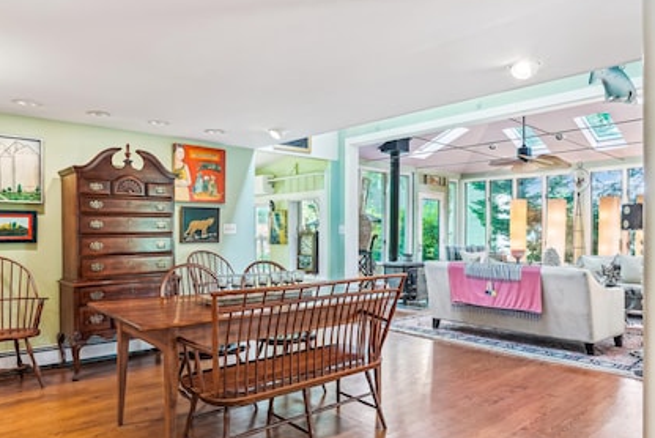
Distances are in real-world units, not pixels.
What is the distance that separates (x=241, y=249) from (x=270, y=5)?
3.62 meters

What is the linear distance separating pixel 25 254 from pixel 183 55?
255 centimetres

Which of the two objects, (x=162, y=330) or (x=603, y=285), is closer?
(x=162, y=330)

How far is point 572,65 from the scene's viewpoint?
110 inches

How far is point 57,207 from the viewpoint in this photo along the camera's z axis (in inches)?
168

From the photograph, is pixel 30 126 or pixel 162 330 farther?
pixel 30 126

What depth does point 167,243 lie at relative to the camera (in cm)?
437

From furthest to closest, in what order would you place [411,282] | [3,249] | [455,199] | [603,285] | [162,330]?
[455,199] → [411,282] → [603,285] → [3,249] → [162,330]

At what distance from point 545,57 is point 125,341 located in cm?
286

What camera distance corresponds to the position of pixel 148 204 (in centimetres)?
425

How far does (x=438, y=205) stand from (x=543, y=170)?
7.11ft

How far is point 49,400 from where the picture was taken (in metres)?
3.28

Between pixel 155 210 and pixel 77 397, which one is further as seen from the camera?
pixel 155 210

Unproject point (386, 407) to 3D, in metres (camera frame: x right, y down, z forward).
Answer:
(0.39, 1.25, 3.18)

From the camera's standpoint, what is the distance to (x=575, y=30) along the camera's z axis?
7.73ft

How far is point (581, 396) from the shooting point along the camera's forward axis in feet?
11.2

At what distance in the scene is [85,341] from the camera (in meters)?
3.87

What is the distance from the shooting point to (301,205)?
923cm

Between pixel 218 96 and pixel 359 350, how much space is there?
6.65ft

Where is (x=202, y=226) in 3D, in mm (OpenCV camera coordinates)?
(-1319, 80, 5106)

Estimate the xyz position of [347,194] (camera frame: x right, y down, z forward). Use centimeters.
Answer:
(27, -32, 661)

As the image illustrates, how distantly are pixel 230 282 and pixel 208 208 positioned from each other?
85.8 inches

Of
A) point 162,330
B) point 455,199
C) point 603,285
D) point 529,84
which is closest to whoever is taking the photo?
point 162,330
